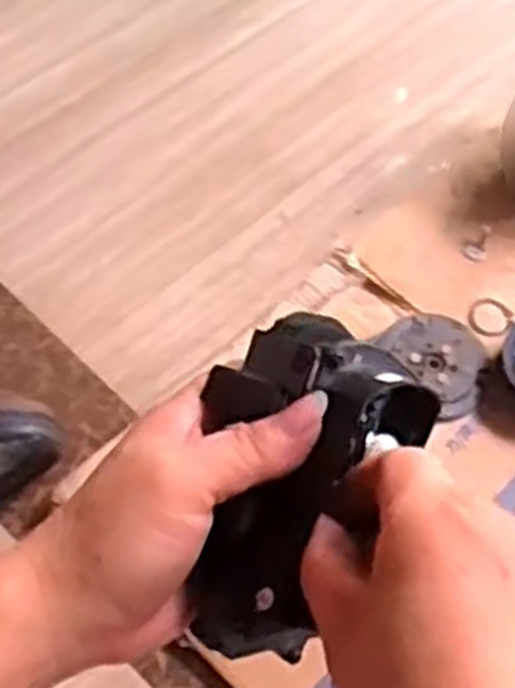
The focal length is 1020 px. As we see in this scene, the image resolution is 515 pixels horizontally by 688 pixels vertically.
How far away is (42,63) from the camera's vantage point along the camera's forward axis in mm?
1176

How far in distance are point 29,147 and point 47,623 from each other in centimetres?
84.3

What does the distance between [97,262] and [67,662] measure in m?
0.716

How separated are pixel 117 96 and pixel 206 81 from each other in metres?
0.096

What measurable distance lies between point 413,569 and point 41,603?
0.126 meters

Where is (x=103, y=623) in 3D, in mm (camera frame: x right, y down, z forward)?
(-53, 96, 343)

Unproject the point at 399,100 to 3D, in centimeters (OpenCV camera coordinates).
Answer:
(15.4, -25.8, 113.0)

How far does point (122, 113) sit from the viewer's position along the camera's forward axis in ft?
3.693

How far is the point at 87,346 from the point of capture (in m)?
0.972

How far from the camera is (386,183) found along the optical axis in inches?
41.50

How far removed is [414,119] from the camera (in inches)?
43.74

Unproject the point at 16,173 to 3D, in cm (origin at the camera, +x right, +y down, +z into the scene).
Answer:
(-24.6, -17.2, 108.5)

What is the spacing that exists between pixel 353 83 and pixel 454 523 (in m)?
0.911

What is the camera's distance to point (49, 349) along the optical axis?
3.176 feet

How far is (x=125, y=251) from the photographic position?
1.032 m

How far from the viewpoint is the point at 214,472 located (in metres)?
0.343

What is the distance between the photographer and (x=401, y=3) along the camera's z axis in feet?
4.065

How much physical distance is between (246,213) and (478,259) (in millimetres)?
234
